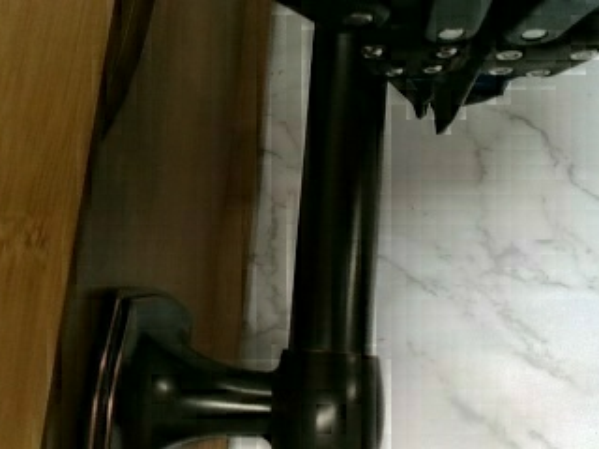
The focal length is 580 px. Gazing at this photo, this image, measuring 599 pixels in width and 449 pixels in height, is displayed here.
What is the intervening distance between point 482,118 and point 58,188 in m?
0.170

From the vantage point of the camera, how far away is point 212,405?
12.8 cm

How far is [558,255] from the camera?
8.32 inches

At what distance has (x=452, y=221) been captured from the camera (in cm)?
22.1

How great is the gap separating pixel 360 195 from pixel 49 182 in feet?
0.216

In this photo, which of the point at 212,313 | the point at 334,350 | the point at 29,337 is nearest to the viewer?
the point at 29,337

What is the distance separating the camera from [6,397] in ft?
0.335

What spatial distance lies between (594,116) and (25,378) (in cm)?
21.2

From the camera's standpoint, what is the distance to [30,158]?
11.2 centimetres

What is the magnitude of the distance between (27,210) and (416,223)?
0.148 m

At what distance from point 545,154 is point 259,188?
113 millimetres

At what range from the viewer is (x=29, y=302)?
0.347 ft

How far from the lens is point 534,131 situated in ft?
0.733

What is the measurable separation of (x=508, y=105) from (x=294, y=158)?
3.46 inches

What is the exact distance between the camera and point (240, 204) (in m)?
0.224

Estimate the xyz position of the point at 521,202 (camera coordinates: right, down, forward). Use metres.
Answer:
(0.085, -0.008, 0.218)

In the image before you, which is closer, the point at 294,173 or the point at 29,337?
the point at 29,337

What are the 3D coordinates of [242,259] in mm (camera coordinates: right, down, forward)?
(-22, 13, 223)

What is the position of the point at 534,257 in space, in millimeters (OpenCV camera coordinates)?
(87, 12, 213)

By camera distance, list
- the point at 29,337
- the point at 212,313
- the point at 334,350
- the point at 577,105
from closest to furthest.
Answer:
1. the point at 29,337
2. the point at 334,350
3. the point at 212,313
4. the point at 577,105

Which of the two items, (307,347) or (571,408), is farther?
(571,408)

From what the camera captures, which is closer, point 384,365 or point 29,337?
point 29,337

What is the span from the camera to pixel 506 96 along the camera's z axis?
0.750 feet
